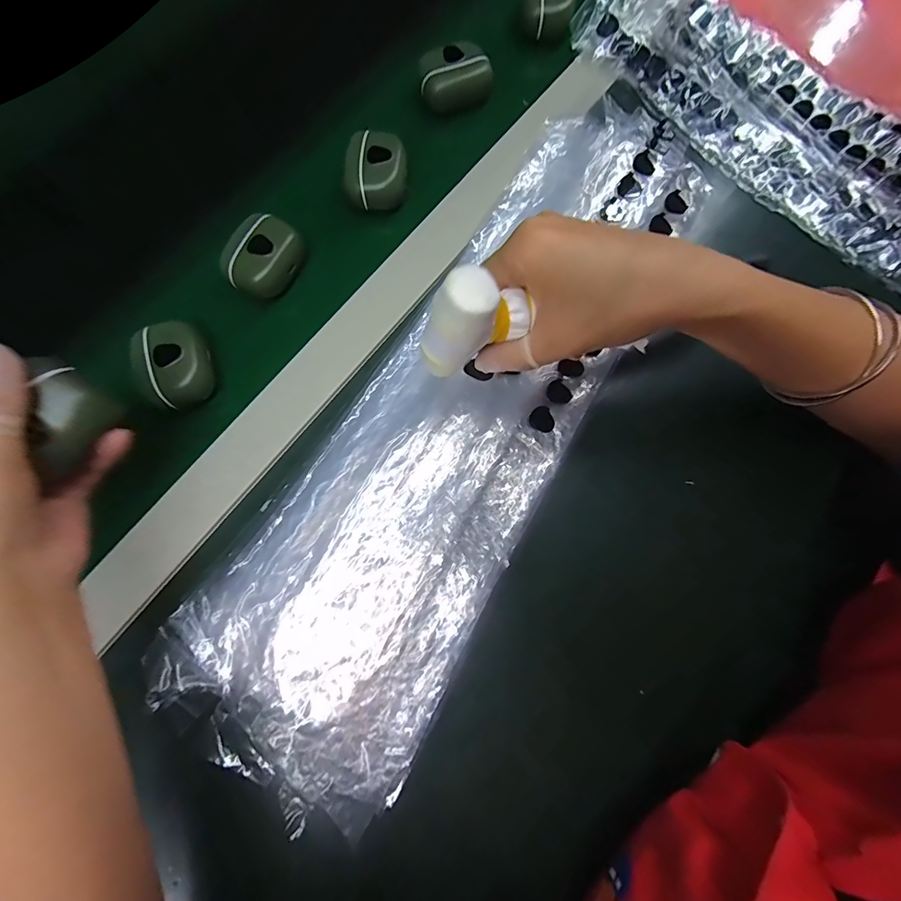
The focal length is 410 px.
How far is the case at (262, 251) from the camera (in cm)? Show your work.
Edges: (283, 220), (239, 291)
Real size: about 6.1 cm
Size in the image = sqrt((283 - 239)^2 + (291 - 220)^2) = 84 px
Distance = focal length * real size / size in the image = 410 * 6.1 / 84 = 29.8 cm
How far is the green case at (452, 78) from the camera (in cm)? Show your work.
Edges: (420, 78), (494, 78)
Real size: about 6.0 cm
Size in the image = 494 - 420 = 74 px
Distance = focal length * real size / size in the image = 410 * 6.0 / 74 = 33.2 cm
